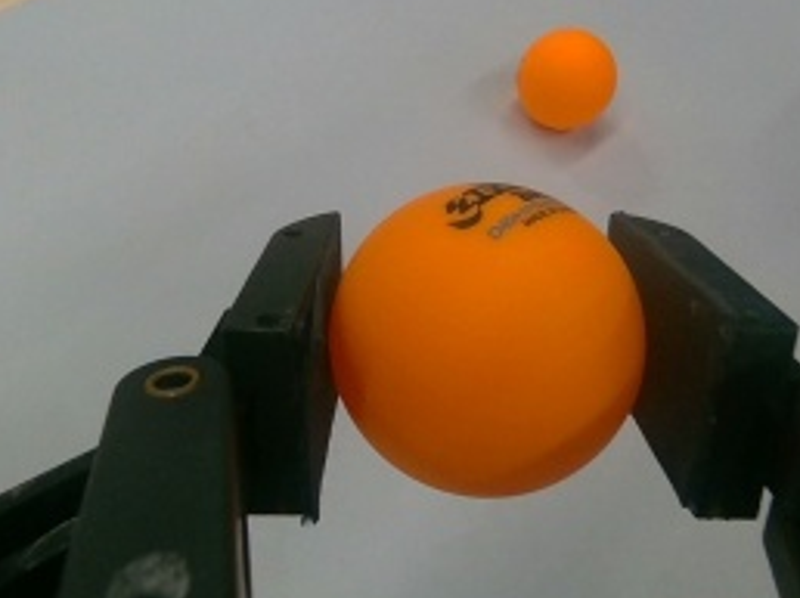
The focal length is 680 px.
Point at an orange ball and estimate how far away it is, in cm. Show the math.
Pixel: (568, 66)
Edge pixels: (567, 29), (567, 128)
Span in the image = 128 - 29 = 99 px
Physical span ~ 3.9 cm
Depth = focal length * physical span / span in the image = 680 * 3.9 / 99 = 26.8 cm
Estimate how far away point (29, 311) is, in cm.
22.6
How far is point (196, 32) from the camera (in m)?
0.307
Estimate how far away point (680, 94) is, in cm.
30.7
